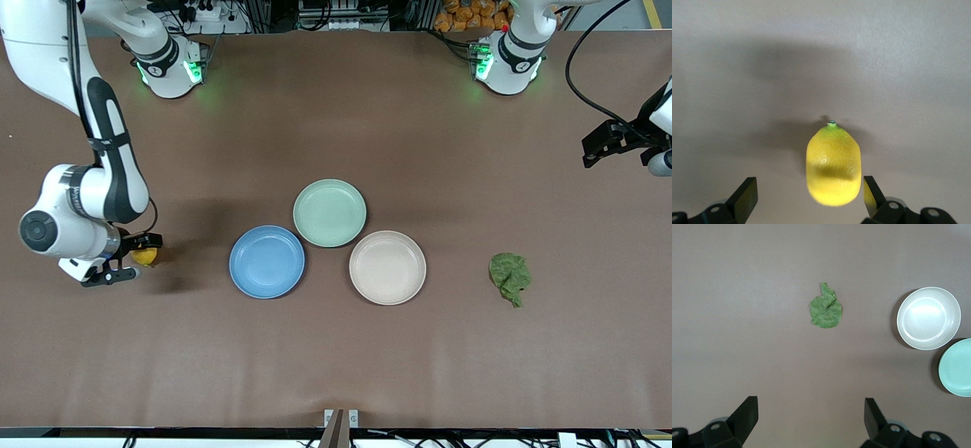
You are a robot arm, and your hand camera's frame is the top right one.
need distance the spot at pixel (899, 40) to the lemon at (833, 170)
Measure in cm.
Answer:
approx 14.0 cm
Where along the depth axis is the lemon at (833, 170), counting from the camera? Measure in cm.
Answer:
The depth is 16.0 cm.
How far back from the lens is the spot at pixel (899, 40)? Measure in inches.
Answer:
About 7.0 in.
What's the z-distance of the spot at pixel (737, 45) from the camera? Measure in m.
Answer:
It's roughly 0.187 m from the lens.
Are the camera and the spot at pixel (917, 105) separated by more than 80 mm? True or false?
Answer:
True
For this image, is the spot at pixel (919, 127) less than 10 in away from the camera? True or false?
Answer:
True
